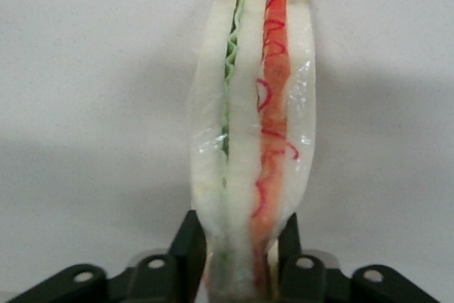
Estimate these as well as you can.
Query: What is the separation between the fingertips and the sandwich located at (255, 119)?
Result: 5.1 cm
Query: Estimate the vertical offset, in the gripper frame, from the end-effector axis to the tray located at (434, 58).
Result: up: 6.8 cm
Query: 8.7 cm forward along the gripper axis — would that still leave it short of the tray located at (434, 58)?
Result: no
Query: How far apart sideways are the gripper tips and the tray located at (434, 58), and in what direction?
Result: right: 9.9 cm
